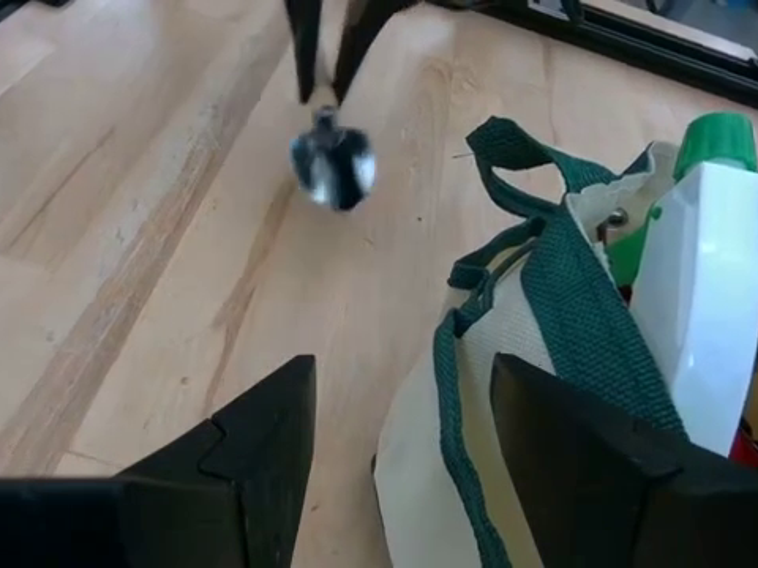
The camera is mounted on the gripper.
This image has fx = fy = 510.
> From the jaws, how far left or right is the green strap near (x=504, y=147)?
Right by 42 millimeters.
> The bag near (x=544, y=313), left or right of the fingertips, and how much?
Right by 37 millimeters.
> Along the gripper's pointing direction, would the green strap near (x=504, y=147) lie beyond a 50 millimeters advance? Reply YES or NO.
YES.
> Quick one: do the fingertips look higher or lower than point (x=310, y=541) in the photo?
Higher.
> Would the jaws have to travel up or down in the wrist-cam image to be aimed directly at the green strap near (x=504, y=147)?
Up.
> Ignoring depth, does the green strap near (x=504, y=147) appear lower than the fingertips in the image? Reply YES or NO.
NO.
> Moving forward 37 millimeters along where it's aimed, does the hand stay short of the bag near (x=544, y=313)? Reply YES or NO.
NO.
